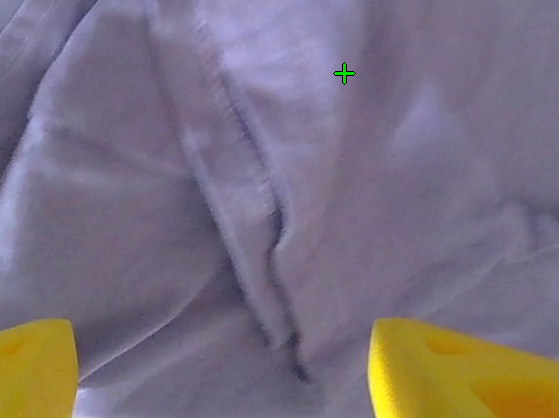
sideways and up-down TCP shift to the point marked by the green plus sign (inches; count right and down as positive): 1.6, -0.2
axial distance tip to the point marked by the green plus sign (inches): 4.5
